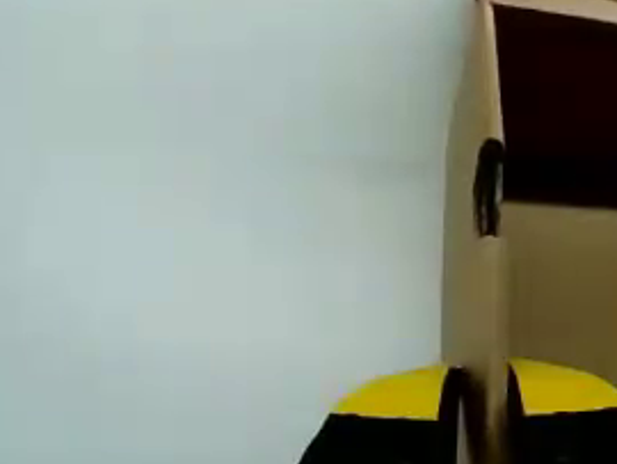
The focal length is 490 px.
1. Okay, the spot at (289, 188) versus the spot at (245, 51): which one's closer to the camera?
The spot at (289, 188)
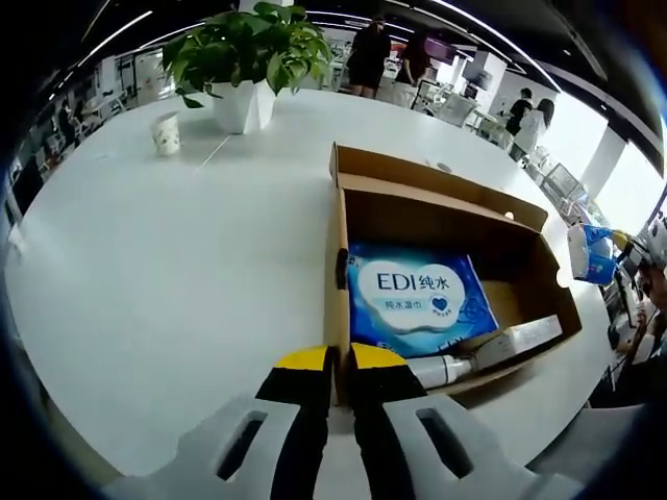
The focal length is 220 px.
2. Okay, the spot at (503, 185) versus the spot at (379, 90): which one's closer to the camera?
The spot at (503, 185)
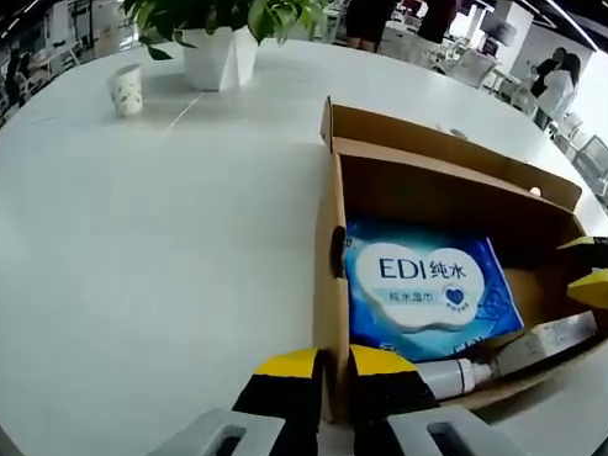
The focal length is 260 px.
3. Okay, the spot at (262, 226) versus the spot at (326, 356): which one's closer to the camera?
The spot at (326, 356)
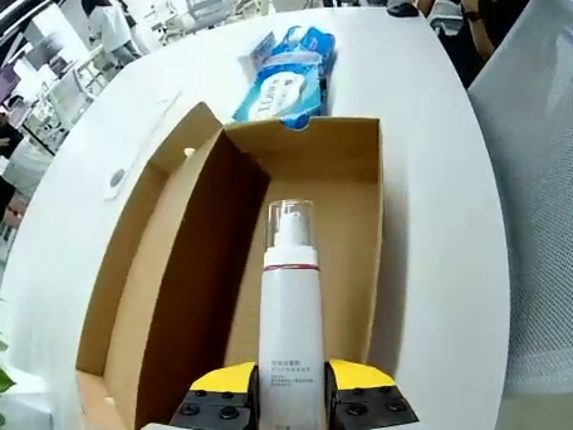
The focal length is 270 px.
4. Okay, the spot at (179, 360) versus the spot at (328, 263): which one's closer to the camera?
The spot at (179, 360)
